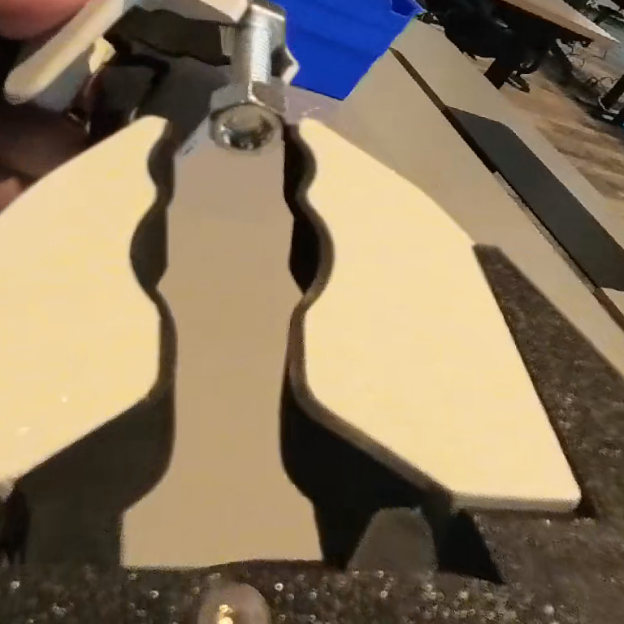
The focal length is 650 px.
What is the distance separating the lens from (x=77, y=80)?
20.2 cm

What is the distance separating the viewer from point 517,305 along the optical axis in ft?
0.286

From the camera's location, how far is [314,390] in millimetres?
75

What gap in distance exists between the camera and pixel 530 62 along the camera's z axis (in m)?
3.095

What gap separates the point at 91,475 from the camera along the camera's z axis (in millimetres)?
71

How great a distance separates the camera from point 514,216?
0.574 metres

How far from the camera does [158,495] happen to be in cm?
24.2

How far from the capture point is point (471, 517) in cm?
6.8
